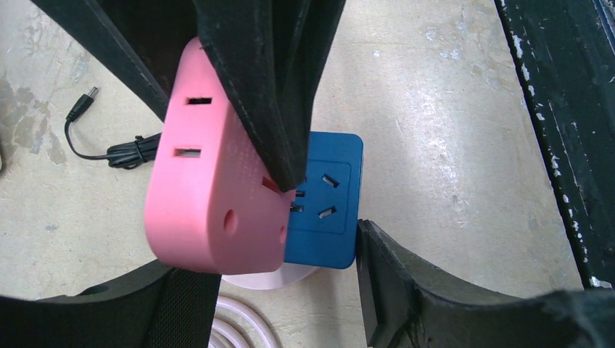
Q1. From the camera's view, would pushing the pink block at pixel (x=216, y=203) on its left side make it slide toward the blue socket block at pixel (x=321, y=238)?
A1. yes

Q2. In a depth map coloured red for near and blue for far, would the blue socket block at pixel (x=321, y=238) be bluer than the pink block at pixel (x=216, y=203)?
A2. yes

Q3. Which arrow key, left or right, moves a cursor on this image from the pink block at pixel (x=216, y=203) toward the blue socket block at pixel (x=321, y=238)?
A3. right

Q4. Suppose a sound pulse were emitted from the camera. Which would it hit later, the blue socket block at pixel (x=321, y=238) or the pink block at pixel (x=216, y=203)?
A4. the blue socket block

